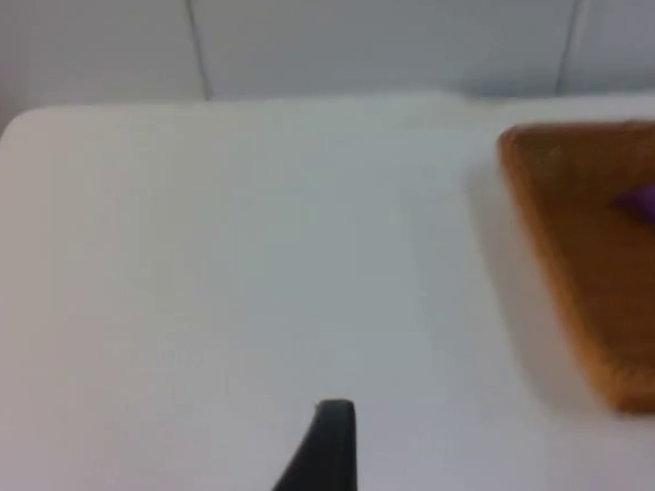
Compute the depth of pixel (98,436) in camera coordinates. Roughly is fine.
Answer:
I'd estimate 46 centimetres.
How far into the scene is pixel (36,399), counting from the camera? Roughly is fine.
Answer:
That's 48 centimetres.
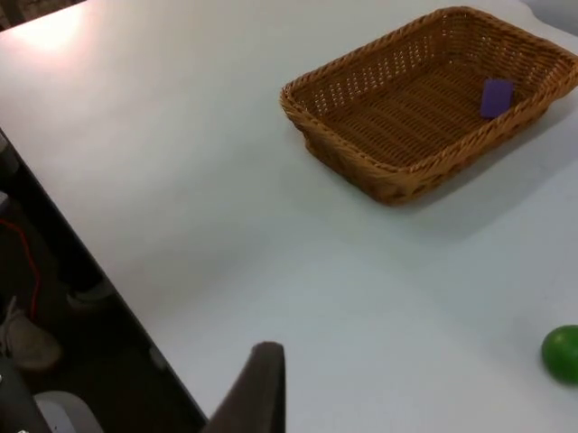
Compute the depth of pixel (130,287) in camera coordinates. Roughly is fine.
Answer:
I'd estimate 51 centimetres.
How far into the scene is pixel (502,233), counting from the camera? Roughly is fine.
Answer:
That's 52 centimetres.
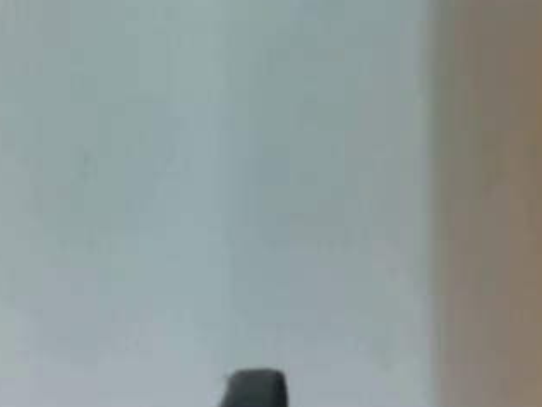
Compute the depth of pixel (218,33) in camera coordinates. Roughly is fine.
Answer:
I'd estimate 30 centimetres.
How far into the scene is pixel (438,93), counting from the camera? Roughly is fine.
Answer:
That's 32 centimetres.
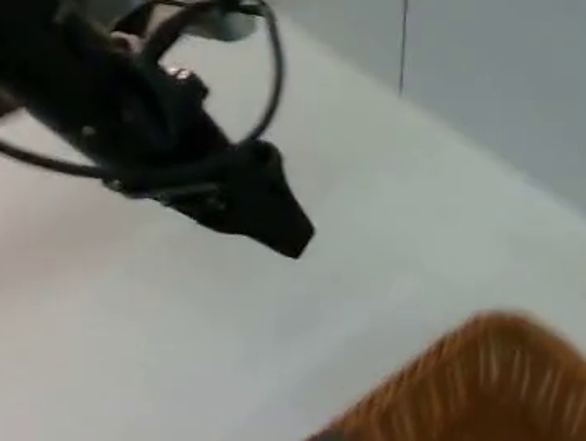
Compute the depth of pixel (423,205) in camera coordinates. Roughly is fine.
Answer:
I'd estimate 89 centimetres.
How far into the scene is pixel (166,390), counting from the camera? Roughly is fine.
Answer:
That's 75 centimetres.
